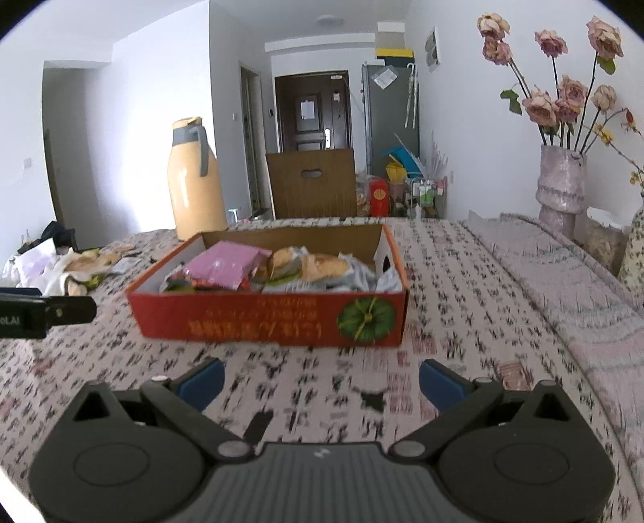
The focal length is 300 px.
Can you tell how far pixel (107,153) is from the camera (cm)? The depth is 256.1 centimeters.
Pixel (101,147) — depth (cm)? Maybe 252.4 centimeters.
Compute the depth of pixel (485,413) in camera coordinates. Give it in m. I'd estimate 0.069 meters.
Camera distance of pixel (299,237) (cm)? That's 49.4 centimeters.
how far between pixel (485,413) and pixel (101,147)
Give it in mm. approx 4034 millimeters
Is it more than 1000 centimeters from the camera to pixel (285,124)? no
